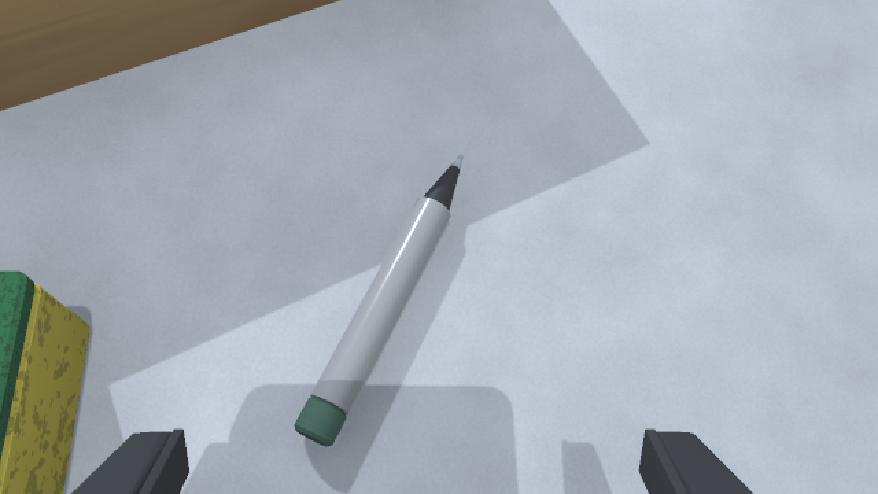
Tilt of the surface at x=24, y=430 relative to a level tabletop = 90 deg
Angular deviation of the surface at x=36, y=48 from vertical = 0 deg
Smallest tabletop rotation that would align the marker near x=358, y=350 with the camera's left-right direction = 65 deg
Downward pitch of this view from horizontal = 66 deg
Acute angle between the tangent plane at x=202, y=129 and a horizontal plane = 0 deg
